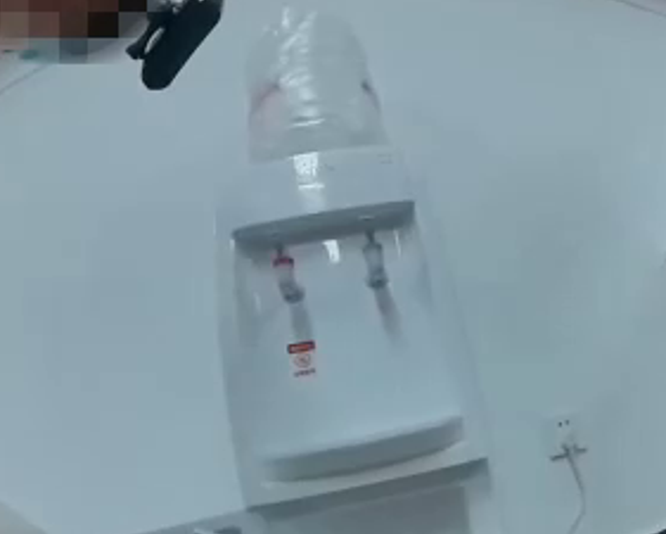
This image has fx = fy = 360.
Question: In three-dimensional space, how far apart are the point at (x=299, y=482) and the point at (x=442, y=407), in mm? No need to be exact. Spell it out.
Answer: one hundred eighty-five millimetres

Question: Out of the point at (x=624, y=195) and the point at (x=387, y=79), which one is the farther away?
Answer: the point at (x=387, y=79)

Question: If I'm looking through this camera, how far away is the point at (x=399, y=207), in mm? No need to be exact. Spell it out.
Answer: five hundred millimetres

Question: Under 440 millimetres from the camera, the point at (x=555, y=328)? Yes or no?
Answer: no

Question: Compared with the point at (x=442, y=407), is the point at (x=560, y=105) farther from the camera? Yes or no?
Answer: yes

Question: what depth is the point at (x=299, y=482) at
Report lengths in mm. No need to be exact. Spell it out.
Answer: three hundred fifty millimetres

